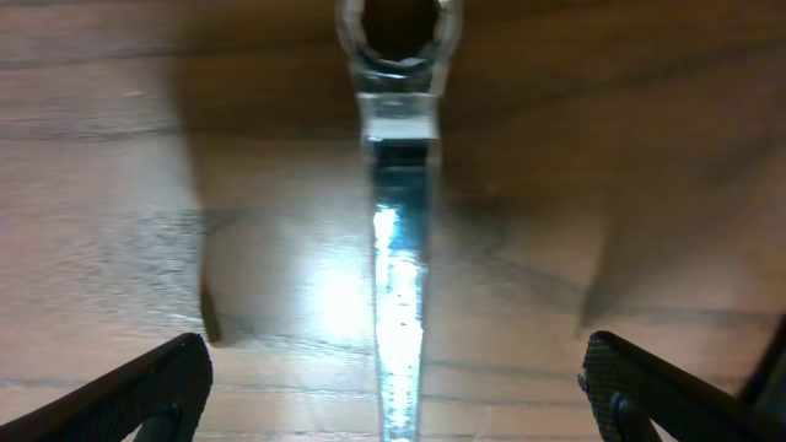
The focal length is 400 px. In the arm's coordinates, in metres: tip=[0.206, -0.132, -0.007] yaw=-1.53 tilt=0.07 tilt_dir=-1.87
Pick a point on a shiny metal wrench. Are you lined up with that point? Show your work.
Shiny metal wrench: at (399, 86)
Spot straight below the gripper: (387, 347)
Gap right in the picture ≈ 0.002 m
Gap up in the picture ≈ 0.063 m
Picture right, in the arm's axes = (cos(yaw), sin(yaw)) = (cos(-1.53), sin(-1.53)) = (0.041, -0.999)
Picture up, in the arm's axes = (-sin(yaw), cos(yaw)) = (0.999, 0.041)
Move = gap right · picture right + gap up · picture up = 0.002 · (0.041, -0.999) + 0.063 · (0.999, 0.041) = (0.063, 0.001) m
Goal = tip + move = (0.206, -0.132) + (0.063, 0.001) = (0.269, -0.131) m
Distance to move = √(0.063² + 0.001²) = 0.063 m
Lined up (within 0.02 m)? 0.063 ≥ 0.02, so no
